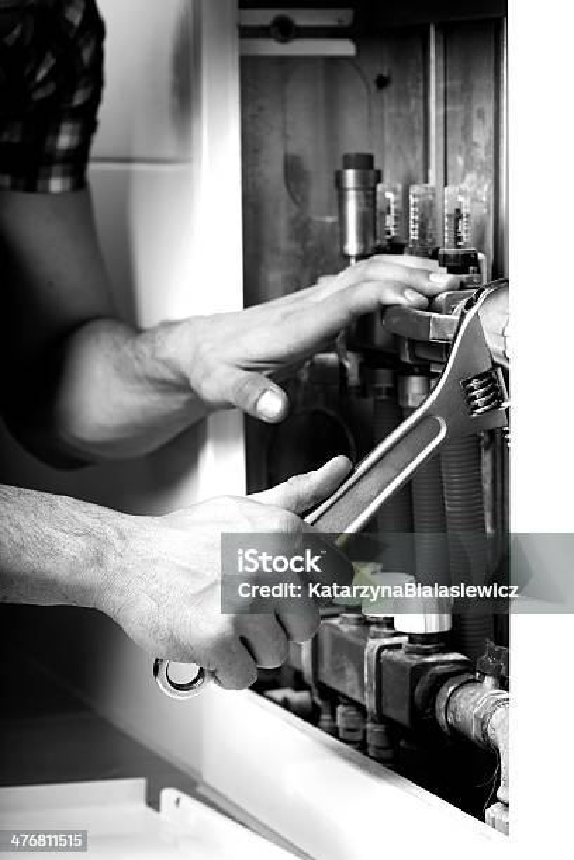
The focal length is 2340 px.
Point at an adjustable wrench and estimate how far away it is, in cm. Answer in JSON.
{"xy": [410, 443], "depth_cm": 140.3}
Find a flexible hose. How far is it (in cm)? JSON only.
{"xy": [466, 534], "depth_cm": 150.4}
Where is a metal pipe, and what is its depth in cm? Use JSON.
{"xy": [479, 718], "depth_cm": 142.5}
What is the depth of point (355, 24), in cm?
170.4
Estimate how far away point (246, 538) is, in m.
1.424
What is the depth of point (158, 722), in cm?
181.9
